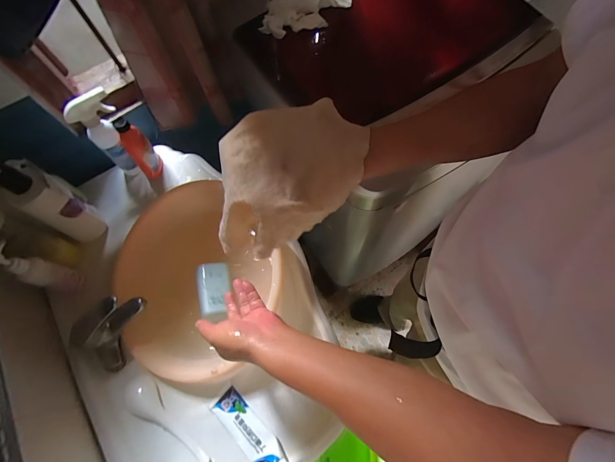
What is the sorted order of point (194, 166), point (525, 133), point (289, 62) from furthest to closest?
point (194, 166)
point (289, 62)
point (525, 133)

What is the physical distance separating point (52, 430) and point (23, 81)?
1.998ft

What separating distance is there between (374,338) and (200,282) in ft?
2.99

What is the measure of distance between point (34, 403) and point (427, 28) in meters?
1.02

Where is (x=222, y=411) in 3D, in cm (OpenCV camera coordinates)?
(-15.0, 31.5, 54.3)

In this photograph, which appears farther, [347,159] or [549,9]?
[549,9]

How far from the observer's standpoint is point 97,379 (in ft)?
1.87

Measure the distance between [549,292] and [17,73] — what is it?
851 millimetres

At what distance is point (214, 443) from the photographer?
53.5cm

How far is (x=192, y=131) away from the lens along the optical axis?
0.85m

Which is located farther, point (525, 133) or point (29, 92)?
point (29, 92)

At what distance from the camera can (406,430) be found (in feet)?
0.84

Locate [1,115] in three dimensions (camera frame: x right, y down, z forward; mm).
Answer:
(-598, -226, 594)

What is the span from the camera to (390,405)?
271 mm

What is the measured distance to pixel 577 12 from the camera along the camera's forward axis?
271mm

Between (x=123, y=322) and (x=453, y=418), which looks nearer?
(x=453, y=418)

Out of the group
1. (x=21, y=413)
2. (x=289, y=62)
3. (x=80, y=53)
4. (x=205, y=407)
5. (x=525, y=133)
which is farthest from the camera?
(x=80, y=53)

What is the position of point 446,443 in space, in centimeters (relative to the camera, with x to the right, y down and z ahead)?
(10.6, 16.1, 23.6)

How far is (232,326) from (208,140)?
0.67m

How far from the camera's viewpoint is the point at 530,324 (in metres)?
0.24

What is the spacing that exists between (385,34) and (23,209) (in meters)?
0.80

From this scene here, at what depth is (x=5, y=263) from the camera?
1.678 ft

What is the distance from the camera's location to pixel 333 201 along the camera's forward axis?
384 millimetres
